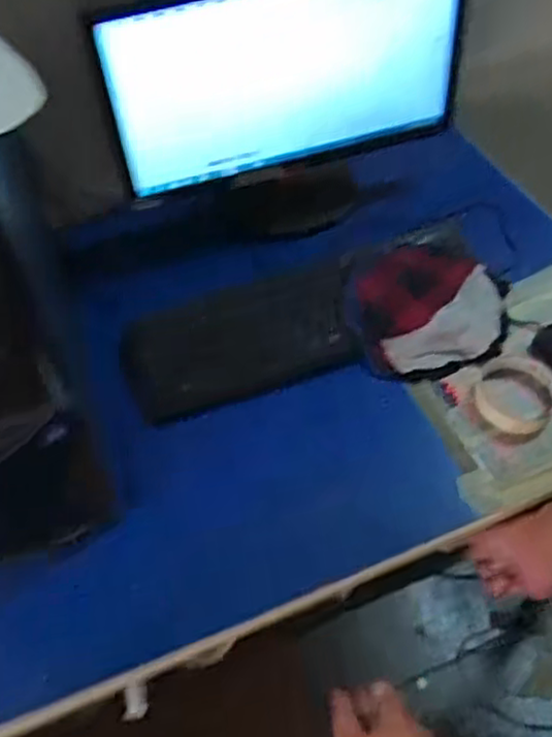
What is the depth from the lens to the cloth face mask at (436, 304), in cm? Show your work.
Opposite edges: (345, 311), (505, 311)
Physical span across the view ≈ 18.9 cm
Span in pixels = 505 − 345 = 160 px
Focal length ≈ 720 px
Depth = focal length × physical span ÷ span in pixels = 720 × 18.9 ÷ 160 = 85.0 cm
